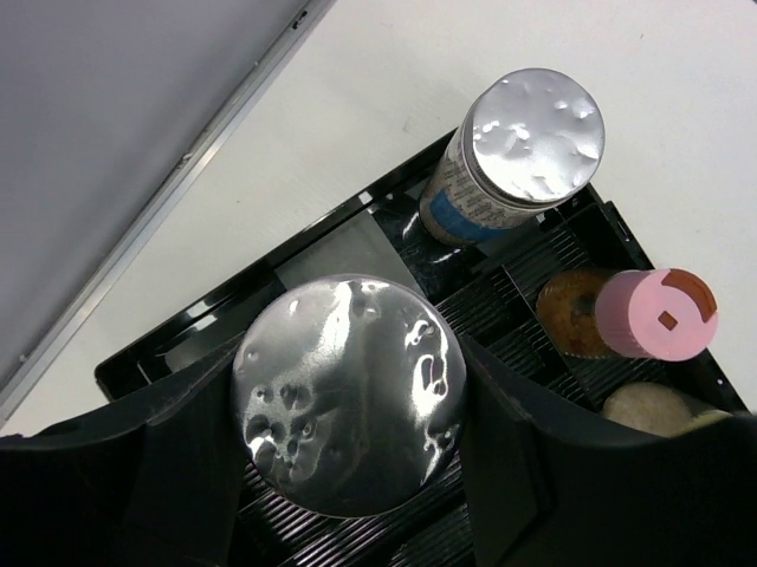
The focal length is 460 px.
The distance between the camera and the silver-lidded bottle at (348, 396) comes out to 10.4 cm.
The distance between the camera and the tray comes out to 33.0 cm.
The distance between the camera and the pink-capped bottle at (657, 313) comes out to 22.8 cm.
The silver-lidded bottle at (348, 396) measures 5.5 cm across.
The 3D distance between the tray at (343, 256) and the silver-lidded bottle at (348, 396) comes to 23.1 cm.
